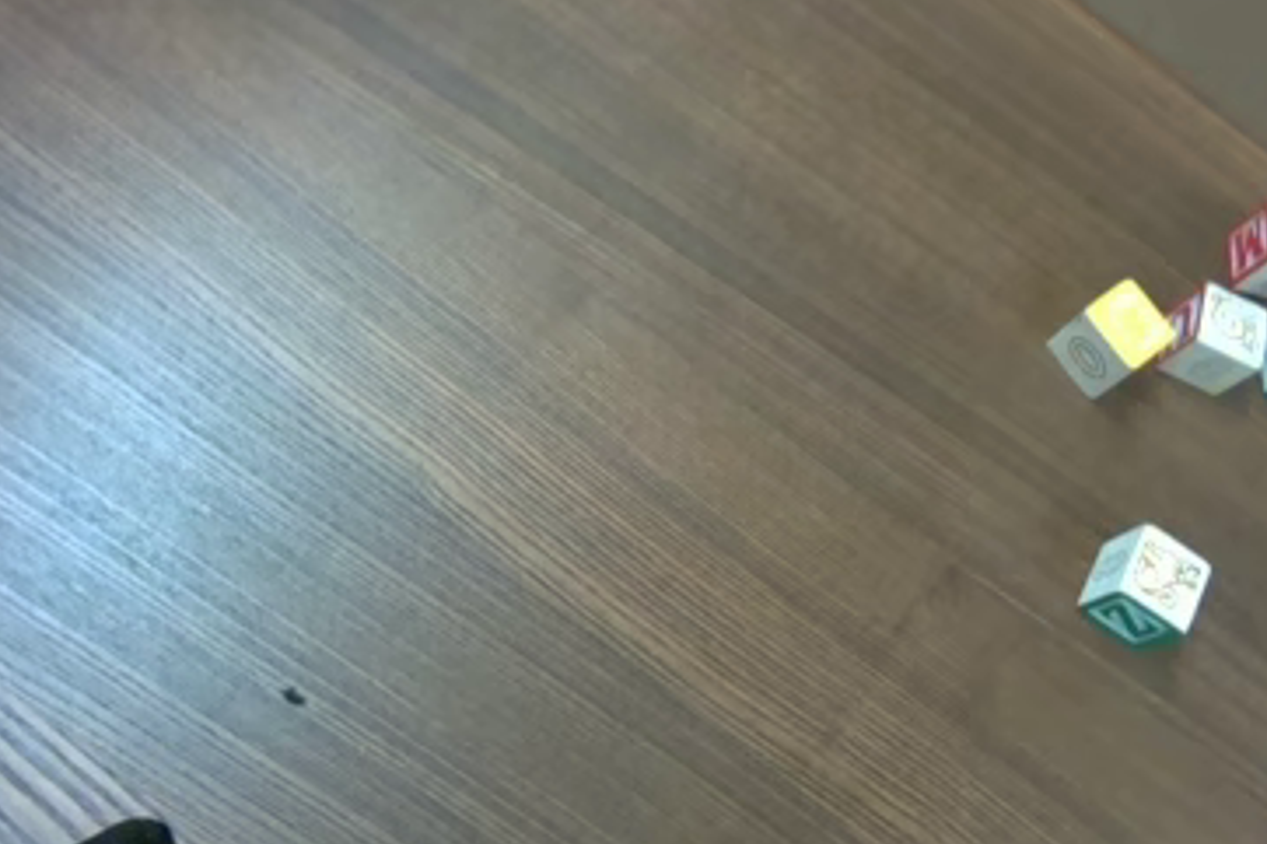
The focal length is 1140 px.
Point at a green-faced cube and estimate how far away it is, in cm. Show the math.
Location: (1153, 576)
Edges: (1095, 562), (1195, 612)
Apparent size = sqrt((1195 - 1095)**2 + (612 - 562)**2) = 112 px
Physical size ~ 3.9 cm
Distance = focal length * physical size / apparent size = 1140 * 3.9 / 112 = 39.7 cm
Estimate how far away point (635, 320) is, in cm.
41.7
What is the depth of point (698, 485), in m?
0.401
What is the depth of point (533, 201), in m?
0.422
